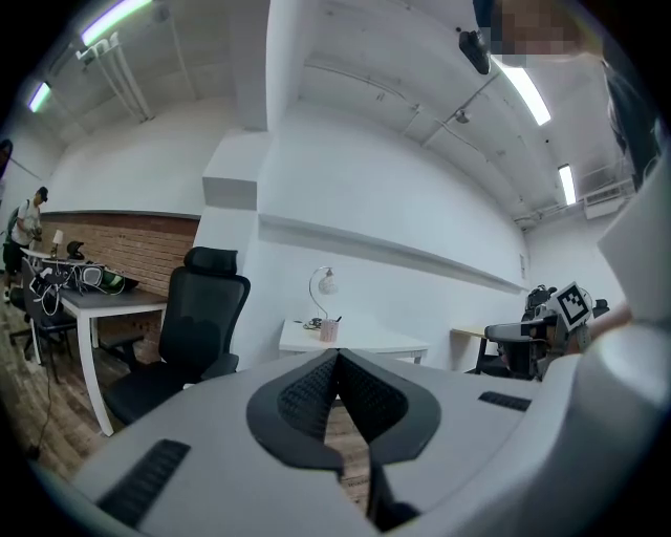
- The spot at pixel (221, 250) is how far from the camera? Measure in feet. Round it. Digits only.
= 3
- How far is the spot at pixel (454, 308) from where the picture was taken? Measure in feet. Round it. Digits only.
= 5
- depth from camera for the spot at pixel (351, 313)
Measure in feet. Round it. Digits only.
= 4
